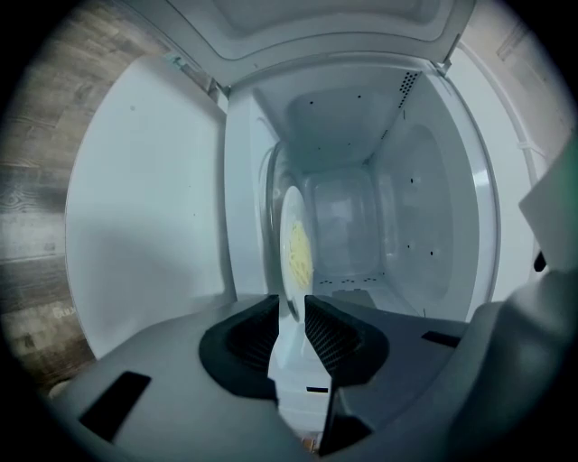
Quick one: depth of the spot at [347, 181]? Approximately 297 mm.
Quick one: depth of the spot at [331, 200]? Approximately 307 mm.
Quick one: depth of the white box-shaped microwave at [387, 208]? Approximately 247 mm.
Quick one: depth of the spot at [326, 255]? Approximately 315 mm.
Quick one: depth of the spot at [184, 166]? Approximately 83 mm.
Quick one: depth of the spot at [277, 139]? Approximately 152 mm.
